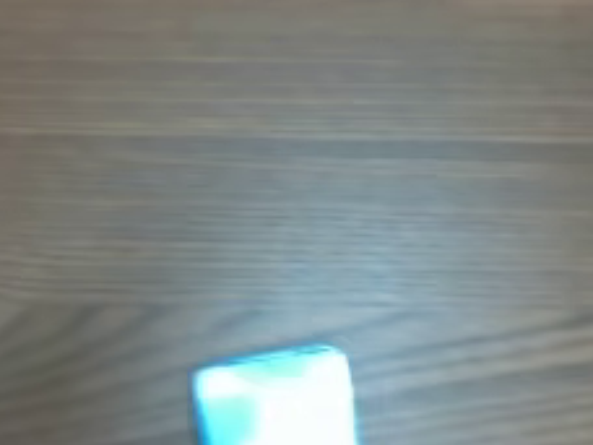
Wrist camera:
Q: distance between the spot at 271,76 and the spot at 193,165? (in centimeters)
The direct distance between the spot at 271,76 and the spot at 193,165 works out to 6.6 centimeters.
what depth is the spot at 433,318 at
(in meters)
The camera is separated from the spot at 433,318 by 0.447 meters.
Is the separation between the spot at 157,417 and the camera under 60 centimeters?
Yes
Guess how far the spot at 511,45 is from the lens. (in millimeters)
The camera sees the spot at 511,45 at a depth of 489 millimeters.
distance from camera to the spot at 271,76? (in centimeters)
The estimated depth of the spot at 271,76 from the camera is 46.6 centimeters.
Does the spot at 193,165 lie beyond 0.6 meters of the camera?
No
